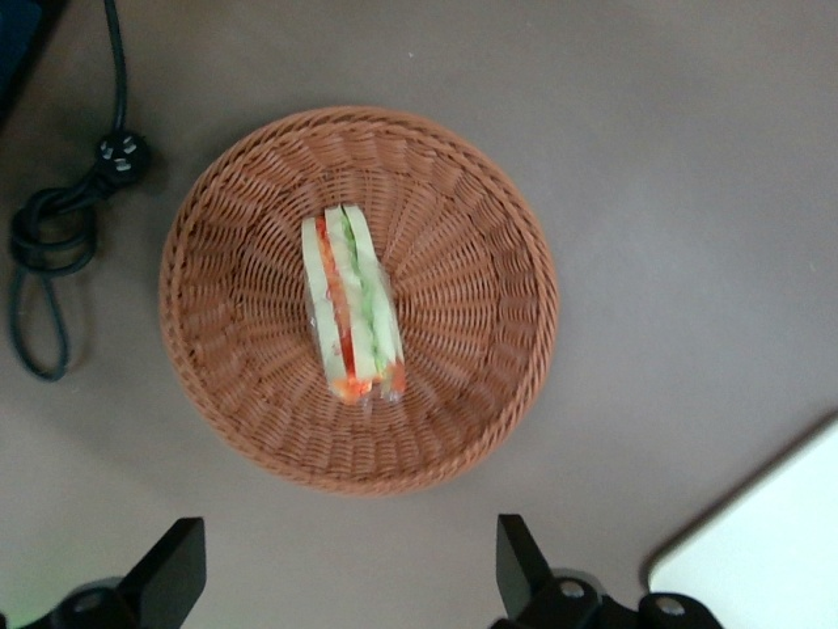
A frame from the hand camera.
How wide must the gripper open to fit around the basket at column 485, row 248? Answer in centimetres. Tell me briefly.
Maybe 28.7cm.
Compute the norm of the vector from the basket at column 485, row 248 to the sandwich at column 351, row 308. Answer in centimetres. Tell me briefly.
Around 13.4cm, point to point.
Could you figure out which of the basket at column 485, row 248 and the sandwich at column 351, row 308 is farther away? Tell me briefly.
It would be the basket.
